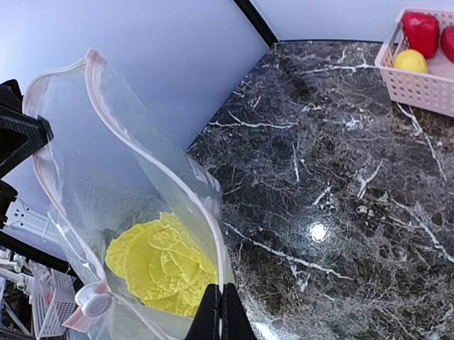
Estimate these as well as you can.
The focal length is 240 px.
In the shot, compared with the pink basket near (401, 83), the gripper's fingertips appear lower.
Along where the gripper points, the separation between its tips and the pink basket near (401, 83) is 25.7cm.
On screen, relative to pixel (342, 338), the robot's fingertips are higher.
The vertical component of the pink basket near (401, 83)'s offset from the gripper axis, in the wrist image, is 8.5cm up.
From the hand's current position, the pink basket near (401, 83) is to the right.
